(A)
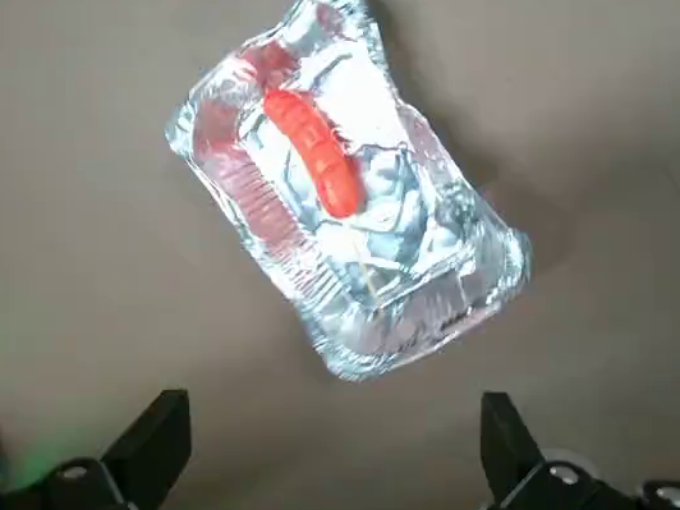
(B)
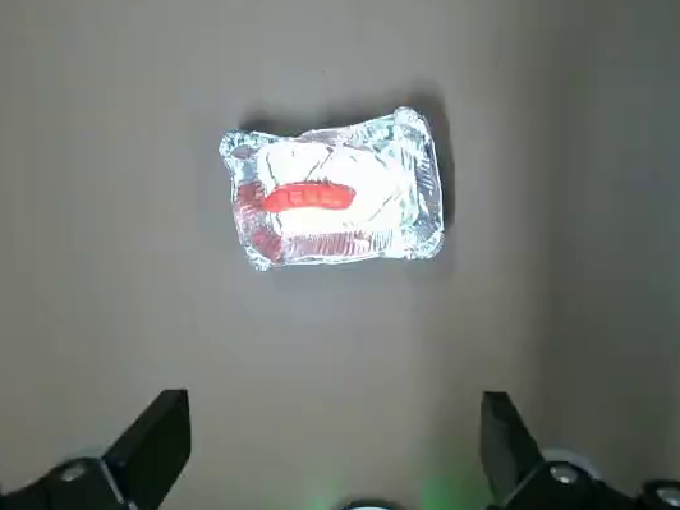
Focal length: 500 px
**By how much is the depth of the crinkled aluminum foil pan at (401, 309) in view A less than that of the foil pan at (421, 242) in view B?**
17.9 cm

